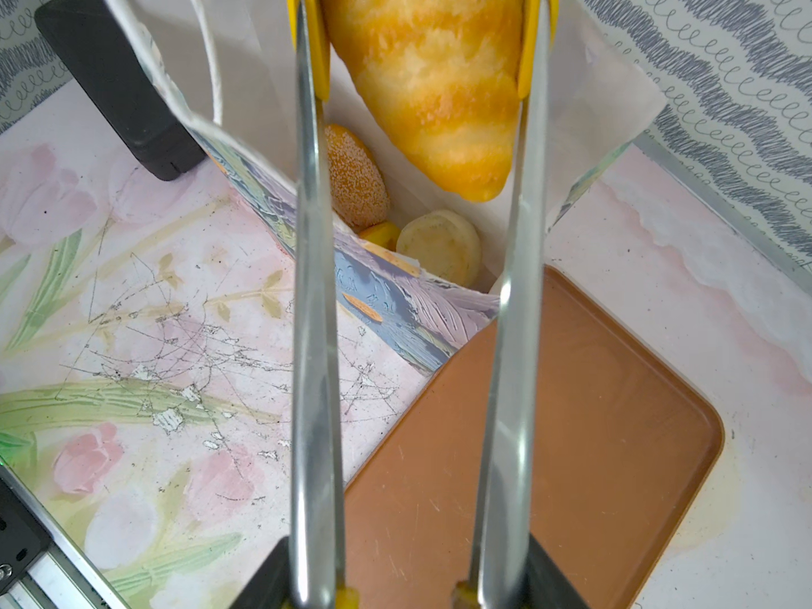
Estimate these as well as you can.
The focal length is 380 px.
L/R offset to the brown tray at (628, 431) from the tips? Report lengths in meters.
It comes to 0.233 m to the right.
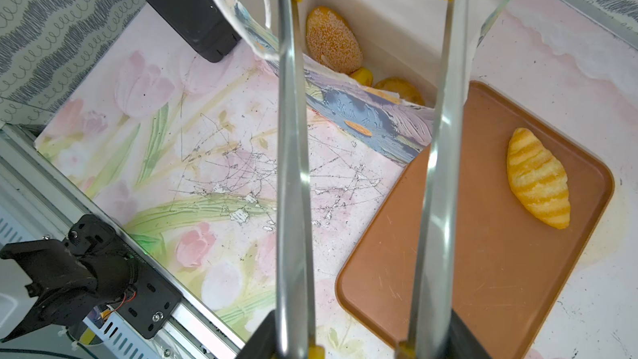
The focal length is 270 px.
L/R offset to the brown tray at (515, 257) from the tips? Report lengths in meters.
It comes to 0.229 m to the right.
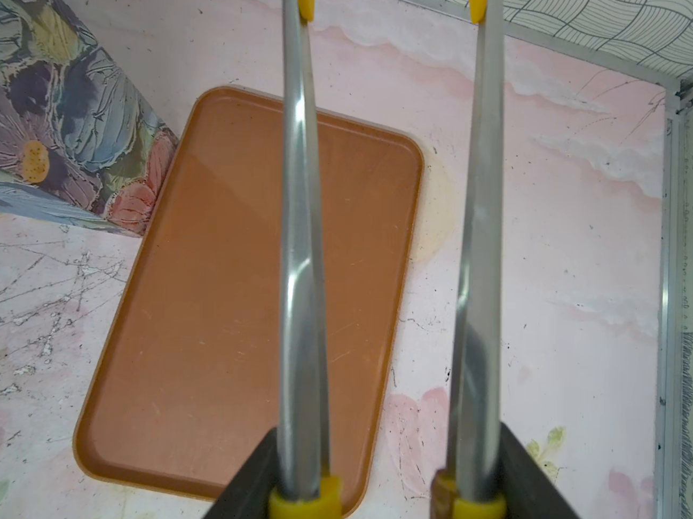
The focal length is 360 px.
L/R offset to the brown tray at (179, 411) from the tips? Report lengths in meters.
It comes to 0.196 m to the left.
